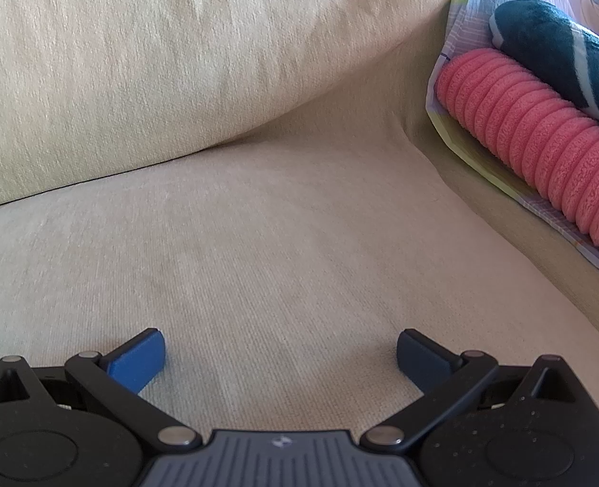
In terms of depth, which comes first from the camera: pixel (241, 376) or pixel (72, 212)? Answer: pixel (241, 376)
From the camera, how far is pixel (229, 290), in meters? Answer: 0.143
In this image, which is closer: pixel (340, 334) or pixel (435, 198)? Answer: pixel (340, 334)
Distance from camera to pixel (357, 42): does it exceed 0.1 m? (Y/N) Answer: Y
